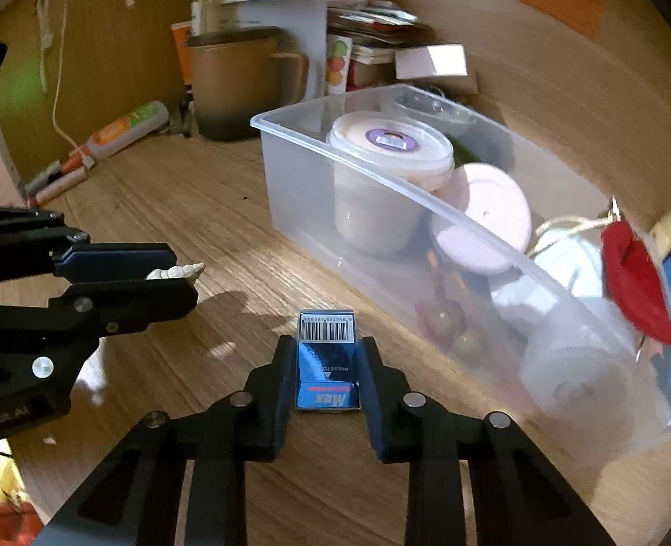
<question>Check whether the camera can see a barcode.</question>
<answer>Yes.</answer>
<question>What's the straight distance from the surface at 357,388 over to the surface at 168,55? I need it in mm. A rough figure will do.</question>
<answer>429</answer>
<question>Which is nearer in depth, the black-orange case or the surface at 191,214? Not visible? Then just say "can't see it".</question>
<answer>can't see it</answer>
